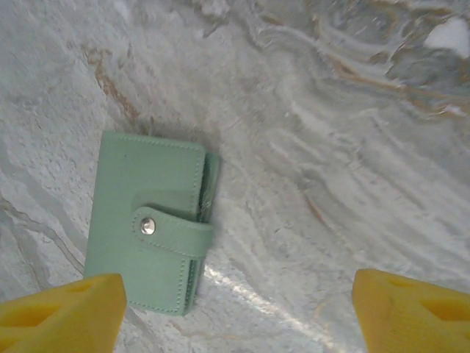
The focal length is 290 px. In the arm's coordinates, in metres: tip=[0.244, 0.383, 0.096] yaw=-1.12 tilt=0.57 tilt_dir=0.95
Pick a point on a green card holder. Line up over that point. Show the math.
Green card holder: at (147, 221)
Spot straight below the gripper: (277, 243)
Gap right in the image ≈ -0.070 m
Gap up in the image ≈ 0.015 m
Image right, in the arm's axes = (cos(yaw), sin(yaw)) = (cos(-1.12), sin(-1.12)) = (0.436, -0.900)
Image up, in the arm's axes = (-sin(yaw), cos(yaw)) = (0.900, 0.436)
Move = gap right * image right + gap up * image up = -0.070 * (0.436, -0.900) + 0.015 * (0.900, 0.436) = (-0.017, 0.070) m
New position = tip + move = (0.244, 0.383) + (-0.017, 0.070) = (0.227, 0.453) m
Length of the move = sqrt((-0.017)^2 + 0.070^2) = 0.072 m
Lined up to begin with (within 0.02 m)? 0.072 >= 0.02, so no
